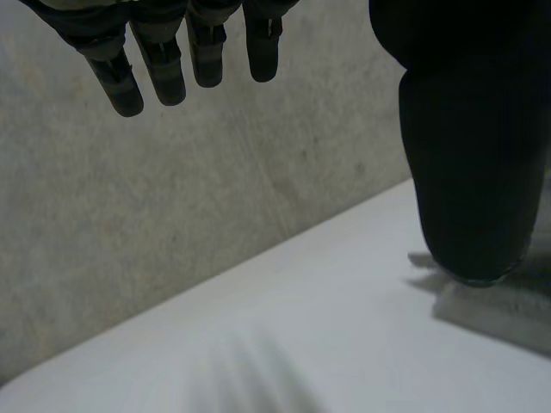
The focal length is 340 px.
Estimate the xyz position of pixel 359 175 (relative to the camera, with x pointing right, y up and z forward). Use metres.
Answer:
(0.186, 0.077, 0.757)

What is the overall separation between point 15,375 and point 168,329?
29.0 centimetres

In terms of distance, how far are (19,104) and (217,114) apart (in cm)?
32.1

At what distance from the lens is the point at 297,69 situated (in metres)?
0.694

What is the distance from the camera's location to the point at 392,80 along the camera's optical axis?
2.524ft

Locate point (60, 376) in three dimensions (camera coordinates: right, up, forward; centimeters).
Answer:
(-32.0, -24.8, 49.6)

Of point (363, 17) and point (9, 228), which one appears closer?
point (9, 228)

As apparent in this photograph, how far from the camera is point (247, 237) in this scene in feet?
2.237

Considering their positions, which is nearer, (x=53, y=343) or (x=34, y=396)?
(x=34, y=396)

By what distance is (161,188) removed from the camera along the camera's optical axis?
0.623 meters

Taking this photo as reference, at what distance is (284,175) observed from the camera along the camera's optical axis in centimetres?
70.0

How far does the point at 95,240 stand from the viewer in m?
0.593

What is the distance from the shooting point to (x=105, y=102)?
583 millimetres

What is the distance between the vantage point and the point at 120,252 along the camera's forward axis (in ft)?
1.991

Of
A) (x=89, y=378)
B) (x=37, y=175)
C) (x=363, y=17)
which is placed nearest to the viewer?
(x=89, y=378)

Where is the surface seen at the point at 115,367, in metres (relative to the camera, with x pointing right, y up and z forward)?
(-0.219, -0.216, 0.457)

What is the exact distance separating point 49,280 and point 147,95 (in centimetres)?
36.2

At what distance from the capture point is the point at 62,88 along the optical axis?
56.0 cm

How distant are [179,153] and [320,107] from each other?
30.9 cm

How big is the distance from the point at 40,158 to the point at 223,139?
1.015 feet

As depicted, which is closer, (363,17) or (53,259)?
(53,259)

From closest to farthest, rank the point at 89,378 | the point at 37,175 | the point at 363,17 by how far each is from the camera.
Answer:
the point at 89,378, the point at 37,175, the point at 363,17

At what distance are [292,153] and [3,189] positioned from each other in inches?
20.01
